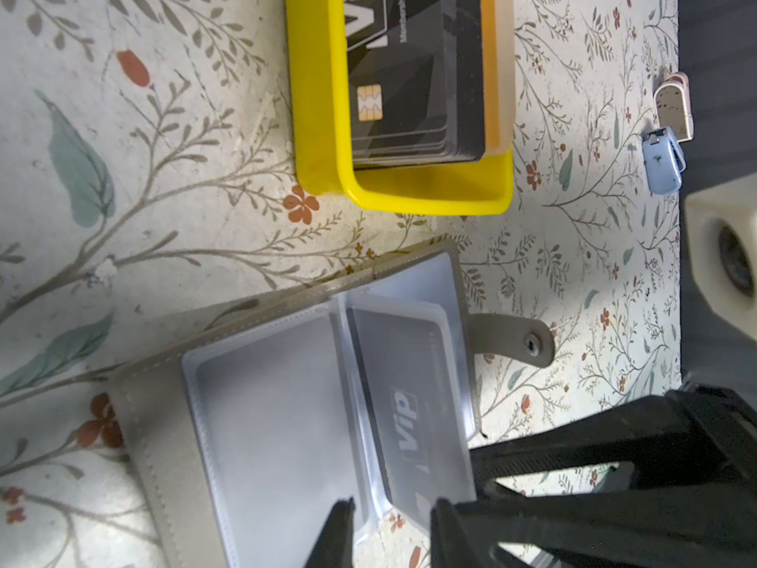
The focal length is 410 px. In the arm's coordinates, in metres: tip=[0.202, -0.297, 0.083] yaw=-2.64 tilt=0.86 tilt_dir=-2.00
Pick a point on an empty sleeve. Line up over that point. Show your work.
Empty sleeve: at (273, 430)
Going straight down, the gripper lands at: (263, 455)
Offset right in the picture ~ 0.003 m
Offset up in the picture ~ 0.006 m
Picture right, in the arm's axes = (cos(yaw), sin(yaw)) = (cos(-2.64), sin(-2.64)) = (-0.877, -0.481)
Picture up, in the arm's axes = (-sin(yaw), cos(yaw)) = (0.481, -0.877)
Move = offset right * picture right + offset up * picture up = 0.003 * (-0.877, -0.481) + 0.006 * (0.481, -0.877) = (0.000, -0.007) m
Goal = tip + move = (0.202, -0.297) + (0.000, -0.007) = (0.202, -0.304) m
Distance to move = sqrt(0.000**2 + (-0.007)**2) = 0.007 m
Lined up to begin with (within 0.02 m)? 0.007 < 0.02, so yes
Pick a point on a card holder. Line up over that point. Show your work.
Card holder: at (157, 451)
Going straight down, the gripper lands at: (263, 455)
Offset right in the picture ~ -0.031 m
Offset up in the picture ~ 0.008 m
Picture right, in the arm's axes = (cos(yaw), sin(yaw)) = (cos(-2.64), sin(-2.64)) = (-0.877, -0.481)
Picture up, in the arm's axes = (-sin(yaw), cos(yaw)) = (0.481, -0.877)
Move = offset right * picture right + offset up * picture up = -0.031 * (-0.877, -0.481) + 0.008 * (0.481, -0.877) = (0.031, 0.008) m
Goal = tip + move = (0.202, -0.297) + (0.031, 0.008) = (0.233, -0.289) m
Distance to move = sqrt(0.031**2 + 0.008**2) = 0.032 m
Lined up to begin with (within 0.02 m)? 0.032 >= 0.02, so no
